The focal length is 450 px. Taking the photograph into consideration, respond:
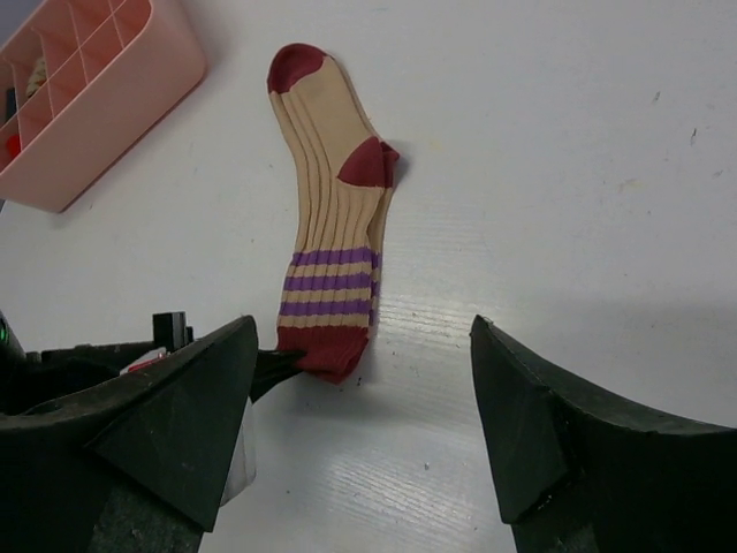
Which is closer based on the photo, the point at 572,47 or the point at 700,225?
the point at 700,225

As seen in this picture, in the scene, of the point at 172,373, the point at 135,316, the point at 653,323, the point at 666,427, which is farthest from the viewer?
the point at 135,316

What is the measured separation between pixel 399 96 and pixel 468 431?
27.4cm

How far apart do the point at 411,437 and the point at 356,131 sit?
247mm

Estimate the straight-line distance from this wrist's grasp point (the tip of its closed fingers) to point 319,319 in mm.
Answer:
200

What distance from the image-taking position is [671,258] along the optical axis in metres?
0.26

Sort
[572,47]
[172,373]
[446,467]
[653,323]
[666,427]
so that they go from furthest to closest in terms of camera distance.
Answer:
[572,47]
[446,467]
[653,323]
[172,373]
[666,427]

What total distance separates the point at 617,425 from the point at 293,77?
438 mm

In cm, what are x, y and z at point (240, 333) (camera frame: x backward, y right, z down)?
(-13.4, -4.1, 1.8)

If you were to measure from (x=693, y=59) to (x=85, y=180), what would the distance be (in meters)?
0.62

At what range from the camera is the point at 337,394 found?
33.4cm

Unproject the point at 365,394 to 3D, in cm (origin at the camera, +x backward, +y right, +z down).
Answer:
(-32.5, -0.9, 8.6)

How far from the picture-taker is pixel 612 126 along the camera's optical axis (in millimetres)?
299

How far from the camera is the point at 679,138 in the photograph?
27.8cm

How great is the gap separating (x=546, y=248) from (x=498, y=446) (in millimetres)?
208

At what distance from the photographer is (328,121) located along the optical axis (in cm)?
40.1

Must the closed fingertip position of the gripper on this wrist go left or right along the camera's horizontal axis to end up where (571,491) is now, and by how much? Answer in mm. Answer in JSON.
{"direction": "right", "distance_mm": 36}

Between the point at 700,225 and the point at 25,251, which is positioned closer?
the point at 700,225

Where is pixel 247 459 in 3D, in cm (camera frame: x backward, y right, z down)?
(-19.8, -5.8, 8.1)

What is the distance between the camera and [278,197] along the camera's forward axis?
417mm

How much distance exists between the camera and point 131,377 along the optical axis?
0.312 ft

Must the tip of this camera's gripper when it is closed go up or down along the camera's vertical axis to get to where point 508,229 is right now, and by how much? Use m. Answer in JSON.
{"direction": "up", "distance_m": 0.049}

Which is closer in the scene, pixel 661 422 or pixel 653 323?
pixel 661 422

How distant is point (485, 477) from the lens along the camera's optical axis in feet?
0.90

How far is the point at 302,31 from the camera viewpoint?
1.531ft

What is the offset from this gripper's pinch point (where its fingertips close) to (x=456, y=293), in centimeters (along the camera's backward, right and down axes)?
(-16.6, 6.0, -0.5)

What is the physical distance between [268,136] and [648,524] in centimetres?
44.7
